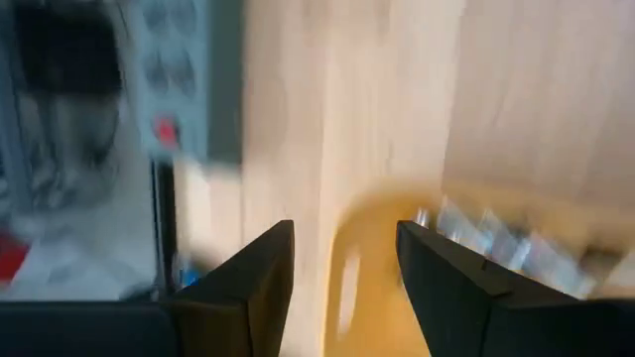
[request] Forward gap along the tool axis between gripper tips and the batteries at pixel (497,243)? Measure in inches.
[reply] 2.6
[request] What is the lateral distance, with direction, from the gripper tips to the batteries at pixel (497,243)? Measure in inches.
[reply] 3.7 right
